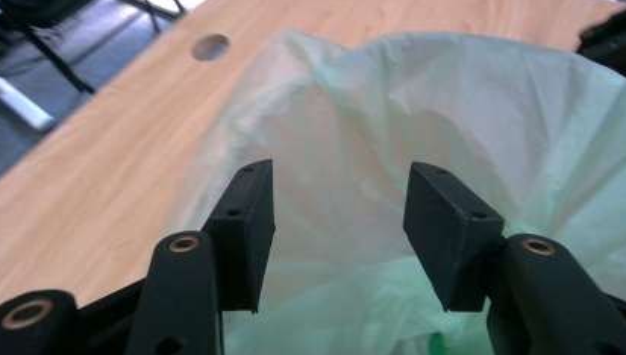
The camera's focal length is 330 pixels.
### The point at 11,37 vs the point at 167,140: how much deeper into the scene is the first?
48.1 in

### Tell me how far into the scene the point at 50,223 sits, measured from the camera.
12.6 in

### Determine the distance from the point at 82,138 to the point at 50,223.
4.1 in

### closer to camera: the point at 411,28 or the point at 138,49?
the point at 411,28

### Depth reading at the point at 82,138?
14.7 in

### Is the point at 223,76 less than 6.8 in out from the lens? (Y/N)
N

